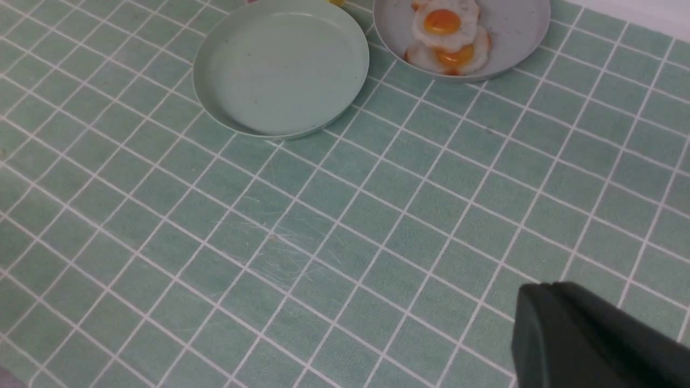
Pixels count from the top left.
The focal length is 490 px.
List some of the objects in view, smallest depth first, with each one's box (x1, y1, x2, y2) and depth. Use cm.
- fried egg: [404, 26, 492, 75]; 51.7 cm
- fried egg: [412, 0, 479, 52]; 51.9 cm
- gray plate: [373, 0, 550, 82]; 53.9 cm
- light green plate: [193, 0, 369, 138]; 54.1 cm

